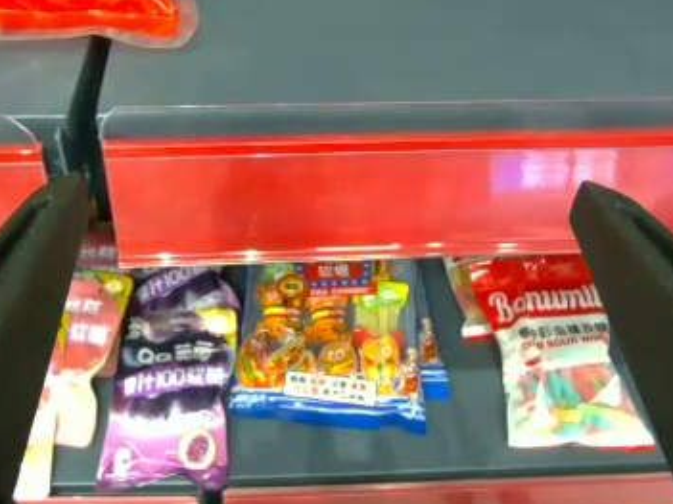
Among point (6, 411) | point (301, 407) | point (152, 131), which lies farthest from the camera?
point (301, 407)

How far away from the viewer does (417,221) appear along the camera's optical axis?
7.31 inches

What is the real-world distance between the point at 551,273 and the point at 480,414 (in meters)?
0.142

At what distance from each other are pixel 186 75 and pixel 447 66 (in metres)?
0.076

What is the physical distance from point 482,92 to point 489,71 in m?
0.013

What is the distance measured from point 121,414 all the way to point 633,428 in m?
0.396

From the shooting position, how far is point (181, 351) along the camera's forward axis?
51.6 cm

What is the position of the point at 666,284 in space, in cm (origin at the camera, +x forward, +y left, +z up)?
(10.3, -5.1, -0.5)

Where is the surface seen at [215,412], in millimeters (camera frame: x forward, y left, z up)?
(486, 93, -124)

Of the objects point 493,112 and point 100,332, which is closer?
point 493,112

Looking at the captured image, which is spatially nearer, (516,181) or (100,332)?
(516,181)

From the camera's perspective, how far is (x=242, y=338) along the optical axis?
50.0 centimetres

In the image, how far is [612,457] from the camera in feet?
1.651

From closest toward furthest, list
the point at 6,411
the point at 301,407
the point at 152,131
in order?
the point at 6,411
the point at 152,131
the point at 301,407

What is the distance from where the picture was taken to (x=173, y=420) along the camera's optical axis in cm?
48.4

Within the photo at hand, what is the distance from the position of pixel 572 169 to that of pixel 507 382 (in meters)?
0.364

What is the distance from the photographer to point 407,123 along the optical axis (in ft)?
0.580

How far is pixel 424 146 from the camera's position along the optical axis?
17.5cm

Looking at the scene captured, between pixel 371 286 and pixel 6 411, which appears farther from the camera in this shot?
pixel 371 286

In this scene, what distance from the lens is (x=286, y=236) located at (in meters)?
0.183

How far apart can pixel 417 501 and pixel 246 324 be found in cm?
18.6

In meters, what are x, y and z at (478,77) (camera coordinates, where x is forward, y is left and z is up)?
(0.185, -0.041, 0.051)

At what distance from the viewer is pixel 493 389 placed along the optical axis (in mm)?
524
